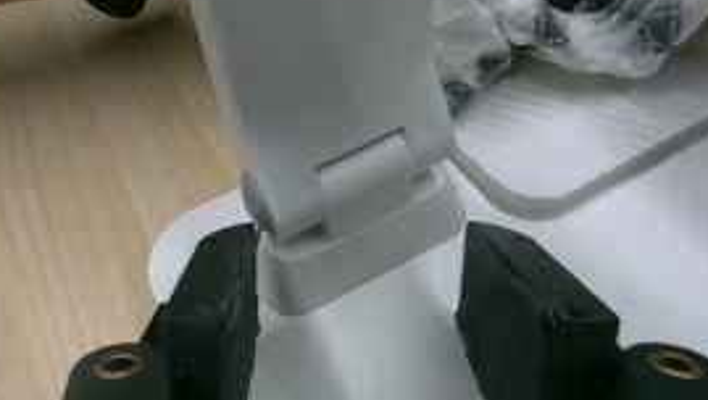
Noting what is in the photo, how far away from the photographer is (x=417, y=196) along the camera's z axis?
115 millimetres

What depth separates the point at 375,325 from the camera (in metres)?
0.112

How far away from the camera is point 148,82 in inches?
7.52

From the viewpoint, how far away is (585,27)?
147 millimetres

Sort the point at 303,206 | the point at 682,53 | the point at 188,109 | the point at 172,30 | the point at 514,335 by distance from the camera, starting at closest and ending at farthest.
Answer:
the point at 514,335
the point at 303,206
the point at 682,53
the point at 188,109
the point at 172,30

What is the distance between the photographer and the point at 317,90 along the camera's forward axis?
0.090 m

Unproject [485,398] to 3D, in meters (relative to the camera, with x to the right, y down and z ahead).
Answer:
(0.023, 0.035, 0.100)

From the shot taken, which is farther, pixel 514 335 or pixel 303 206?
pixel 303 206

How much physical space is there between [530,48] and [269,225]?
89 mm

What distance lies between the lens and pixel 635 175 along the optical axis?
133 mm

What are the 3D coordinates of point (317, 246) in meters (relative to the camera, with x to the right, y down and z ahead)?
(-0.007, 0.009, 0.108)

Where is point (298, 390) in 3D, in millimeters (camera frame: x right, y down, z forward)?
(-10, 36, 104)

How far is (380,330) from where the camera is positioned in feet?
0.366

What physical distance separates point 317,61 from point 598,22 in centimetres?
9.2

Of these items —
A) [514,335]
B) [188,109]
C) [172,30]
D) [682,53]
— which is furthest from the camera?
[172,30]

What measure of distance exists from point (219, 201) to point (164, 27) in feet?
0.363

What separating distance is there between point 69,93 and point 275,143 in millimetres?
131

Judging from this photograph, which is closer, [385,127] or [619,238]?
[385,127]

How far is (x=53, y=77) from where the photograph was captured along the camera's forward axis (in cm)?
19.5

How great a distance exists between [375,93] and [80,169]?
11.0cm

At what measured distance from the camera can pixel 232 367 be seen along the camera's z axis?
0.070 meters

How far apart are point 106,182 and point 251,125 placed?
0.092 meters

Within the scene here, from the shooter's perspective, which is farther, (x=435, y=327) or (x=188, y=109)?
(x=188, y=109)
